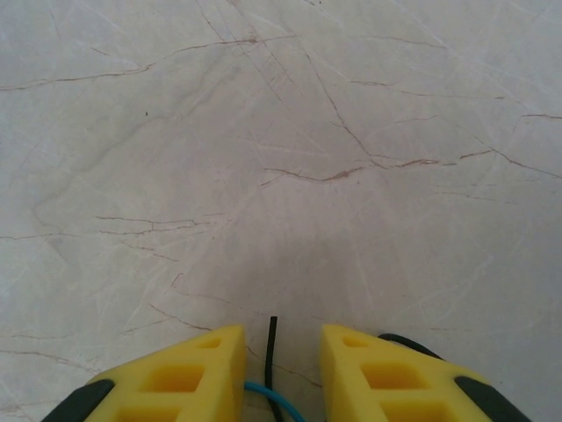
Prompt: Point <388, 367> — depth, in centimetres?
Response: About 7.0 centimetres

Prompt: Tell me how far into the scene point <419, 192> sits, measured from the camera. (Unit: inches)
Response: About 4.0 inches

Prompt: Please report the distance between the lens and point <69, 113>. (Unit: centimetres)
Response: About 11.1 centimetres

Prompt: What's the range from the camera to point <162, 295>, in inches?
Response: About 3.9 inches

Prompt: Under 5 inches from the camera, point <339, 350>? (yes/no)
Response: Yes

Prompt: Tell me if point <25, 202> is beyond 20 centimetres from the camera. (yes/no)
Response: No

